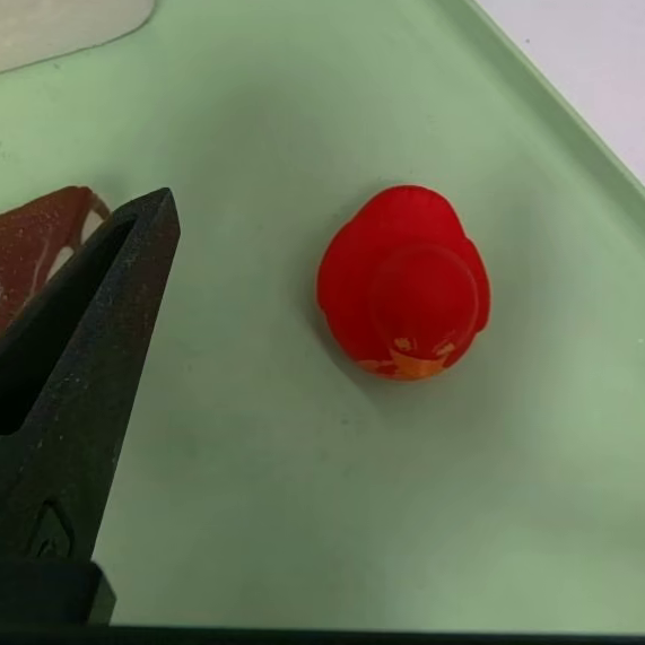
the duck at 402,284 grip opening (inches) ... 2
